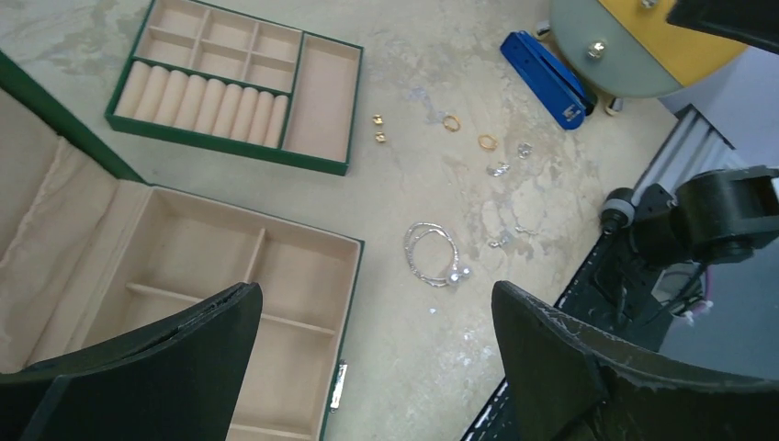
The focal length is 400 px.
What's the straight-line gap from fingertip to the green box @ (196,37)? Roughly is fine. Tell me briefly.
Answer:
The straight-line distance between the gripper tips and the green box @ (196,37) is 15 inches.
